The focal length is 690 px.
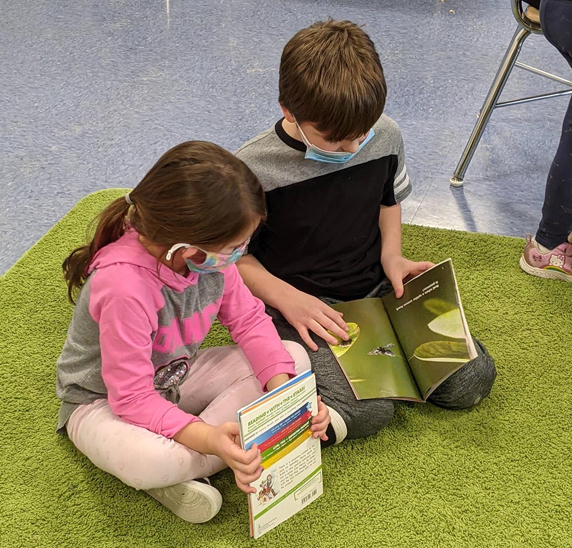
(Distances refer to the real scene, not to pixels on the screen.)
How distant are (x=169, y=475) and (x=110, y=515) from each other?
15 cm

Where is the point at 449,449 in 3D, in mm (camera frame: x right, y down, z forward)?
(277, 297, 1157)

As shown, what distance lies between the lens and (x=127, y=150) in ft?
6.21

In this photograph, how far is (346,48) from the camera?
1.01 meters

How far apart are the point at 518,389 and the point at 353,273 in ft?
1.22

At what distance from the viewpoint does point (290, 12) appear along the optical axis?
2.62 metres

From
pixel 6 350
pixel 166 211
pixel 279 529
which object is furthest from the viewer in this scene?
pixel 6 350

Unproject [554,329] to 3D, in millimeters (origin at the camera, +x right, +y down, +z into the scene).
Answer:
(543, 112, 1387)

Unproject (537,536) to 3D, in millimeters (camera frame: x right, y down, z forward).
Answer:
(382, 399, 1041)

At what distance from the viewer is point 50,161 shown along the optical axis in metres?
1.83

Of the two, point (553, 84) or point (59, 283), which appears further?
point (553, 84)

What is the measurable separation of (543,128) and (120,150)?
1.23 metres

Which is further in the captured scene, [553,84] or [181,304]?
[553,84]

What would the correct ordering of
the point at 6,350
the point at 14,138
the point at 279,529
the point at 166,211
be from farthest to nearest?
the point at 14,138 > the point at 6,350 > the point at 279,529 > the point at 166,211

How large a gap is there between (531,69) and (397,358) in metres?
1.03

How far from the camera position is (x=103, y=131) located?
1970 mm

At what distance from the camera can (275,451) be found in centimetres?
94

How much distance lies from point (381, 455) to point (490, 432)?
0.20m

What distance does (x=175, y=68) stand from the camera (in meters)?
2.28

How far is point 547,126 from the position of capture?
6.68 ft

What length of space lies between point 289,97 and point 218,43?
153cm

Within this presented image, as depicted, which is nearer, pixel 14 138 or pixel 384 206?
pixel 384 206

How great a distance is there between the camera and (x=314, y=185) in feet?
3.78
